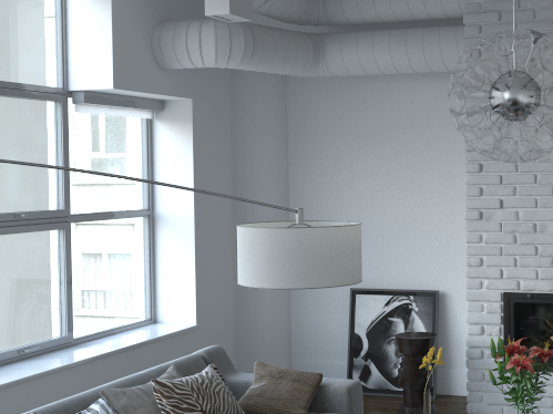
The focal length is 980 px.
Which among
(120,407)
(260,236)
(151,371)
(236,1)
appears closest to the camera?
(260,236)

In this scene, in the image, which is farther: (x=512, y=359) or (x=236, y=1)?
(x=236, y=1)

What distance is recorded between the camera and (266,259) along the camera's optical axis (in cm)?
324

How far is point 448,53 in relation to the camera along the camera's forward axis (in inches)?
257

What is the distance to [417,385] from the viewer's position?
6.28 metres

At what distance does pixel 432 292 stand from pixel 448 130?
3.91ft

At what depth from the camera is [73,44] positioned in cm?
616

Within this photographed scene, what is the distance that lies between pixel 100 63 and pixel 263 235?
3.15 meters

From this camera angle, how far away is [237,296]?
7.48 metres

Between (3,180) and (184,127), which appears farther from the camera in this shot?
(3,180)

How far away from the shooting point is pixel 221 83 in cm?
727

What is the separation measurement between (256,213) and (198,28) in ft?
5.46

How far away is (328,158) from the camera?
7.44 meters

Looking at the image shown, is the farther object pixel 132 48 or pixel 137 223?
pixel 137 223

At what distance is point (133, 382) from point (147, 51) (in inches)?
96.3

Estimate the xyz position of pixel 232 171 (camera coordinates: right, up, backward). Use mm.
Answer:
(-325, 269, -7426)

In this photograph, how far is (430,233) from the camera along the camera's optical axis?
7.12 meters

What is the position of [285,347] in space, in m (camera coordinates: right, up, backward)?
(0.07, -1.07, -7.58)

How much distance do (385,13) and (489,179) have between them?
54.8 inches

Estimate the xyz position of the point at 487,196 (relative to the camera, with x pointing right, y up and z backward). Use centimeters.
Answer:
(138, 7, -635)

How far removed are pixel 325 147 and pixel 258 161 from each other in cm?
51

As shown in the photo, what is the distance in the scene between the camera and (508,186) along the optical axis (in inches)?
247

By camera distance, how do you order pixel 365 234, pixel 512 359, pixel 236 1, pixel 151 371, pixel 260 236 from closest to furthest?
pixel 260 236 < pixel 512 359 < pixel 151 371 < pixel 236 1 < pixel 365 234
